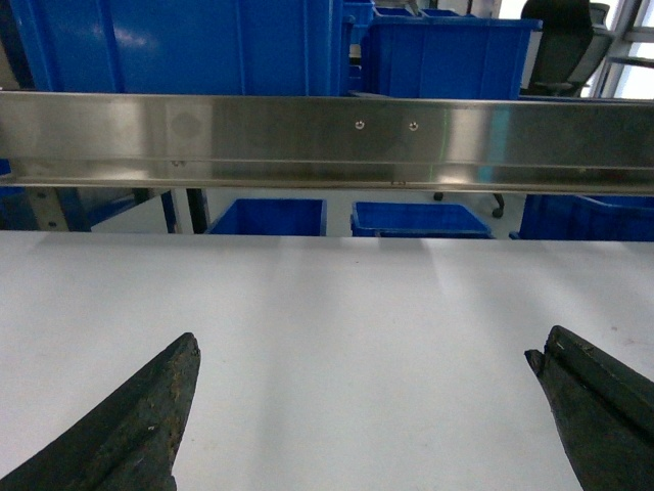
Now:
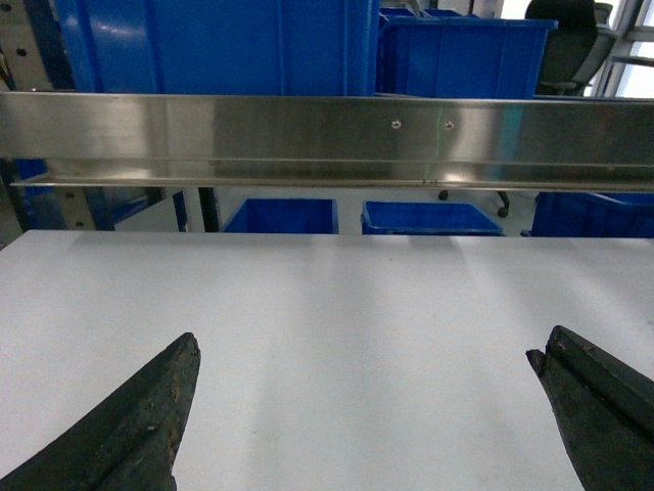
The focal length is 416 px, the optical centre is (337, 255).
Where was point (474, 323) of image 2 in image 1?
[435, 328]
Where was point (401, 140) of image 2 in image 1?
[365, 141]
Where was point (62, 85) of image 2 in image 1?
[29, 84]
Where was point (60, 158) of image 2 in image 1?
[21, 158]
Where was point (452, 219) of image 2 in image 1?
[443, 220]
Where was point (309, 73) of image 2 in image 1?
[270, 73]
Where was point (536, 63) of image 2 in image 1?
[521, 64]
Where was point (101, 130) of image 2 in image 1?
[61, 130]
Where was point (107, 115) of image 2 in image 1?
[67, 115]
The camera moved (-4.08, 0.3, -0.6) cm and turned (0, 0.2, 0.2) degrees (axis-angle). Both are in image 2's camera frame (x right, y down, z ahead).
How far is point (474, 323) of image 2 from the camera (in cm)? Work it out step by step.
Same point in image 1: (435, 328)
Lens distortion: small
Corrected for the turn = (435, 328) rotated by (0, -0.2, -0.2) degrees = (434, 328)
Parallax in x = 434 - 474 = -40 px
Pixels from centre = 434 - 337 = 97 px
Depth = (focal length × move right - pixels from centre × move ahead) / parallax = (416 × (-4.08) - 97 × (-0.6)) / (-40) = (-1697.28 - (-58.2)) / (-40) = -1639.08 / (-40) = 41.0 cm
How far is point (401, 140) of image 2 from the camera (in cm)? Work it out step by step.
Same point in image 1: (365, 141)
Lens distortion: small
Corrected for the turn = (365, 141) rotated by (0, -0.2, -0.2) degrees = (363, 141)
Parallax in x = 363 - 401 = -38 px
Pixels from centre = 363 - 337 = 26 px
Depth = (focal length × move right - pixels from centre × move ahead) / parallax = (416 × (-4.08) - 26 × (-0.6)) / (-38) = (-1697.28 - (-15.6)) / (-38) = -1681.68 / (-38) = 44.3 cm
